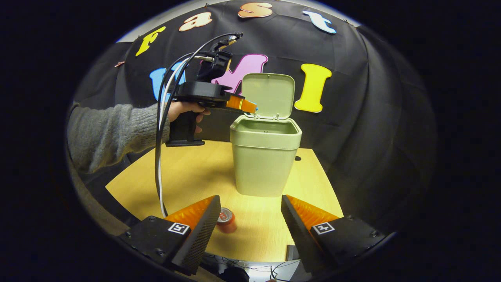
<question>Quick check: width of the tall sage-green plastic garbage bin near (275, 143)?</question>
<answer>around 185mm</answer>
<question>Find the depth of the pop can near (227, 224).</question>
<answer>around 238mm</answer>
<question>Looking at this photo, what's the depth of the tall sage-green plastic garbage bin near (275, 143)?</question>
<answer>around 310mm</answer>
